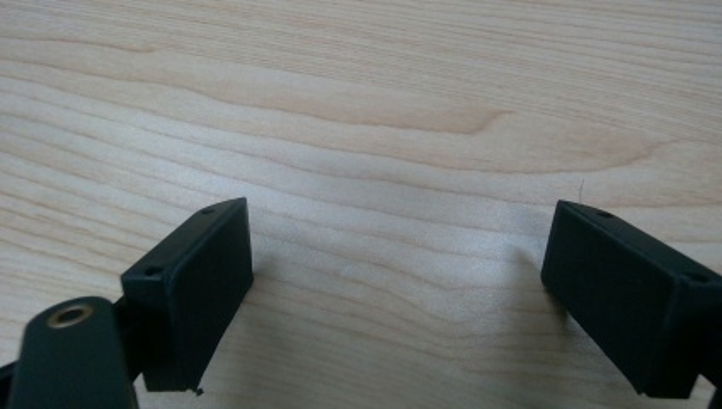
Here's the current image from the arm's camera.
Prompt: If I'm looking through this camera, how far away is the spot at (710, 157) (m)? Number only.
Response: 0.116

Prompt: In this picture, how far from the camera is the spot at (445, 145) (m)? Number only.
Response: 0.119

Prompt: The spot at (171, 246) — depth (m)? Number only.
Response: 0.066

Prompt: Is the spot at (225, 181) at less than 0.058 m from the camera? Return a boolean.
Response: false

Prompt: camera distance: the spot at (566, 297) less than the spot at (230, 29)? Return a boolean.
Response: true

